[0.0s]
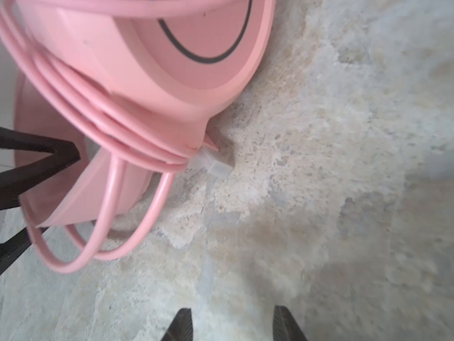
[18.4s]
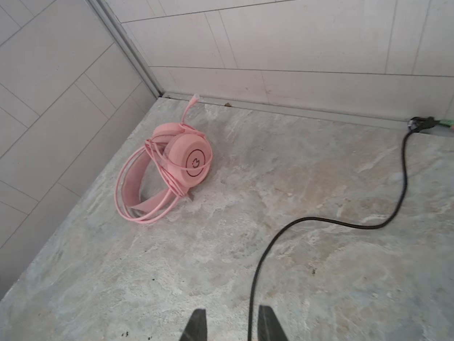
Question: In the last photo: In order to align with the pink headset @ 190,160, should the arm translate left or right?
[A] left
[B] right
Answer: A

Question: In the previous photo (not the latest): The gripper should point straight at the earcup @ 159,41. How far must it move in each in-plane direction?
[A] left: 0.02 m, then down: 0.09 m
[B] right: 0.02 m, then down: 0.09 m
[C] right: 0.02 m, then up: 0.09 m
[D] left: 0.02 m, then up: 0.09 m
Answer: D

